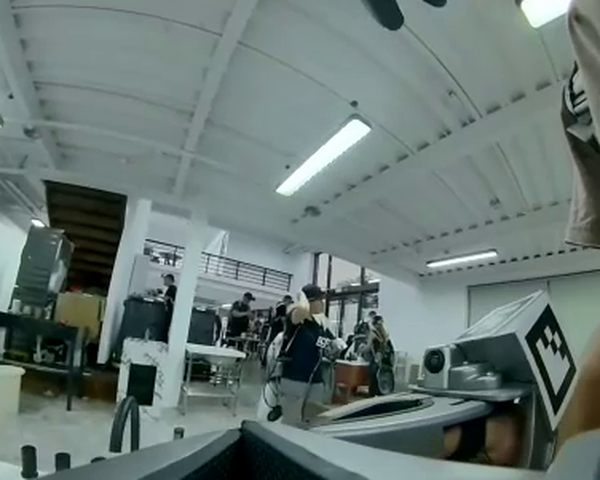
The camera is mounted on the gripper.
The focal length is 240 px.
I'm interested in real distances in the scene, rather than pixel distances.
**Distance, point 35,251 to point 214,294? Use a full sentence.**
A string stretched from point 35,251 to point 214,294 would measure 4.21 m.

**Would you say point 91,190 lies more than 5 m from where the camera is?**
No

**Report the depth value at point 359,106. Tell me briefly.**
The depth of point 359,106 is 2.07 m.

**From where the camera is, is point 214,294 the more distant one compared to point 96,185?**
Yes

**Checking: how far is point 35,251 from my camera right now? Tell me briefly.**
Point 35,251 appears at a camera distance of 2.00 m.

**From the camera, how far is point 115,377? Tell me briefly.**
The range from the camera to point 115,377 is 1.97 m.

**Based on this photo, what's the distance between point 288,145 and point 359,106? Tell me briefly.**
The straight-line distance between point 288,145 and point 359,106 is 0.82 m.

